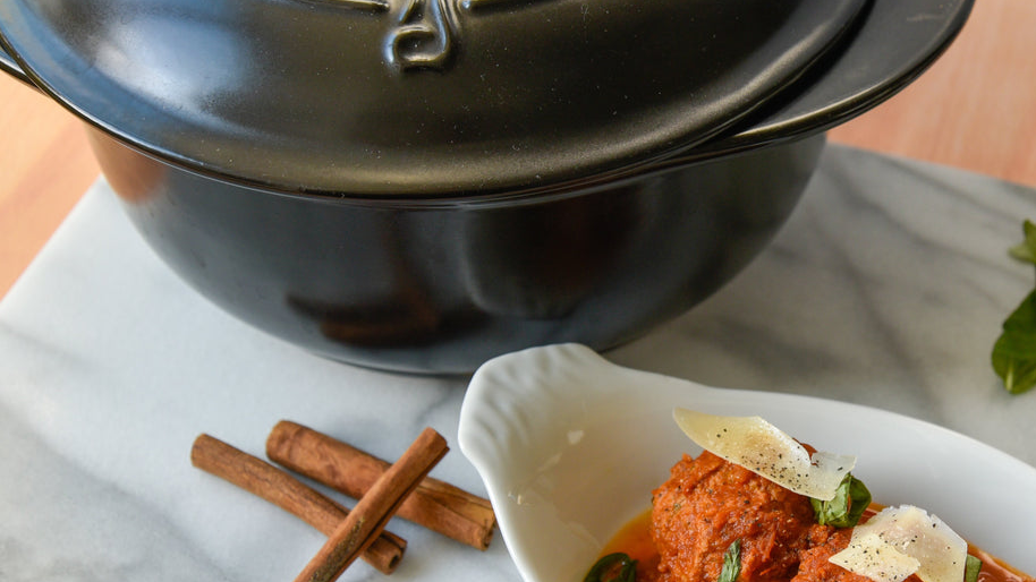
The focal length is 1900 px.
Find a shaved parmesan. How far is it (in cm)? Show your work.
Position in the image: (765, 452)
Edges: (674, 414), (842, 481)
Span in the image = √((842 - 674)² + (481 - 414)²) = 181 px
True span ≈ 4.9 cm
Distance from the camera = focal length · true span / span in the image = 1900 · 4.9 / 181 = 51.4 cm
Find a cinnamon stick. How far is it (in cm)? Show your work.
Position in the image: (368, 468)
Edges: (269, 436), (493, 530)
Span in the image = √((493 - 269)² + (530 - 436)²) = 243 px
True span ≈ 7.5 cm
Distance from the camera = focal length · true span / span in the image = 1900 · 7.5 / 243 = 58.6 cm
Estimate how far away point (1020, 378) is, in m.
0.619
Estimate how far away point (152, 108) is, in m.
0.502
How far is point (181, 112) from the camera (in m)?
0.500
